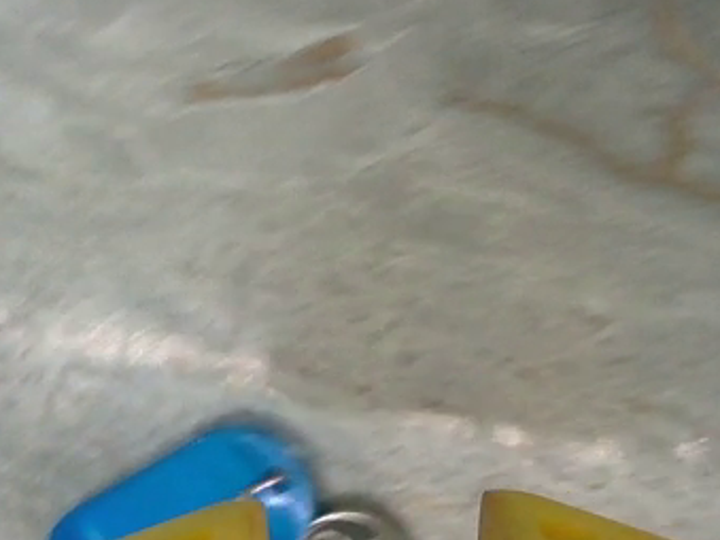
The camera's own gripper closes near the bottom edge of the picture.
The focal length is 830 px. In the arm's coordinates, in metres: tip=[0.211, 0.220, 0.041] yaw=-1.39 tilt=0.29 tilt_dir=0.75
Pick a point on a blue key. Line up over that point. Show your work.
Blue key: pixel (183, 487)
Going straight down, the gripper lands at: (405, 428)
Error right in the picture ~ -0.032 m
Error up in the picture ~ -0.009 m
Picture right, in the arm's axes = (cos(yaw), sin(yaw)) = (cos(-1.39), sin(-1.39)) = (0.180, -0.984)
Picture up, in the arm's axes = (-sin(yaw), cos(yaw)) = (0.984, 0.180)
Move = error right * picture right + error up * picture up = -0.032 * (0.180, -0.984) + (-0.009) * (0.984, 0.180) = (-0.015, 0.030) m
New position = tip + move = (0.211, 0.220) + (-0.015, 0.030) = (0.196, 0.250) m
Length of the move = sqrt((-0.015)**2 + 0.030**2) = 0.034 m
Lined up before the move (within 0.02 m)? 0.034 >= 0.02, so no
